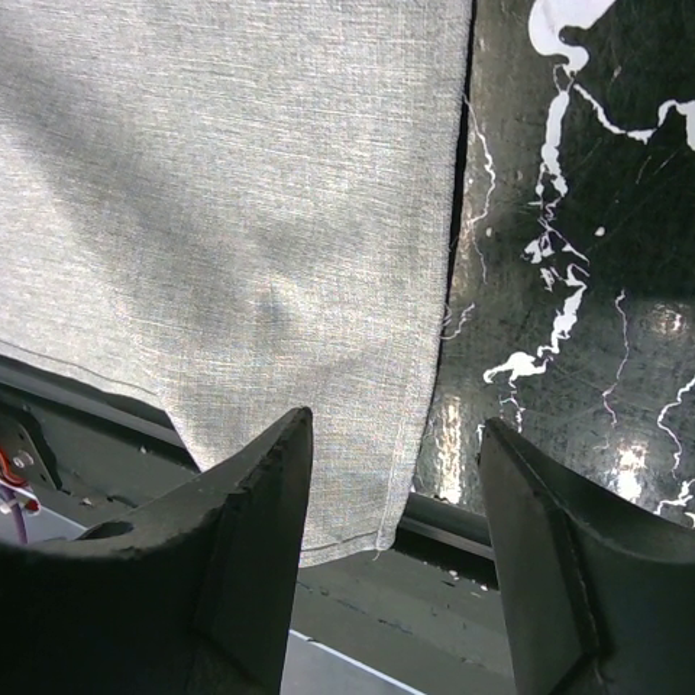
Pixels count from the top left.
What is the projected distance from the fingertips to the cloth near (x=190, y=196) along the approach direction? Reply in plain English. 103 millimeters ahead.
Looking at the image, is the cloth situated on the gripper's left or right? Reply in plain English. left
